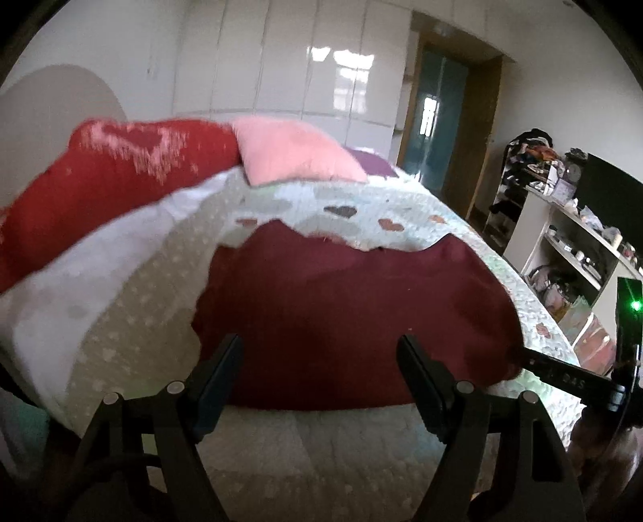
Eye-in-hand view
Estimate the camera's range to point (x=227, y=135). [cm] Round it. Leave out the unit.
71
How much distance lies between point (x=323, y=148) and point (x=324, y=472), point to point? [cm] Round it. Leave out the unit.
78
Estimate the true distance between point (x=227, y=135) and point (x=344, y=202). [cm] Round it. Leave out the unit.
49
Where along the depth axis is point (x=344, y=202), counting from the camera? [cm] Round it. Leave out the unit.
60
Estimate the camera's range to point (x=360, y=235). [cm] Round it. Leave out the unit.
46
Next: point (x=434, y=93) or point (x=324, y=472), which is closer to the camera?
point (x=324, y=472)
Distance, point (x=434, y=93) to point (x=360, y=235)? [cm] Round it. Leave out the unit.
321
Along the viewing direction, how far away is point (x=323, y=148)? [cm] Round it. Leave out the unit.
71
